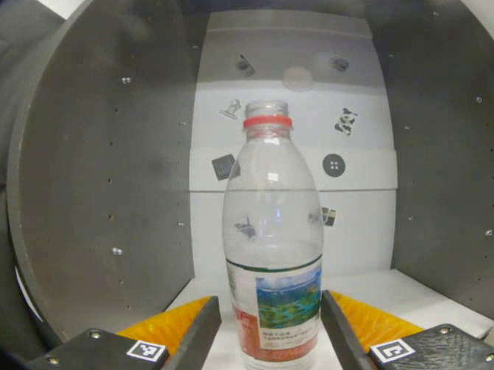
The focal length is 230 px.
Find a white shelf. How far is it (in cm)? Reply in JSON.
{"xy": [389, 293], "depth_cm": 27.7}
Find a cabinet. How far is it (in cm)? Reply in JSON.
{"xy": [109, 153], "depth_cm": 16.5}
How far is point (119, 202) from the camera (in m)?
0.180
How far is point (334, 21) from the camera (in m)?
0.427
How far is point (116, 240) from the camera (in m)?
0.169
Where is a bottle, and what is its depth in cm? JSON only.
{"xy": [273, 241], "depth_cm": 12.3}
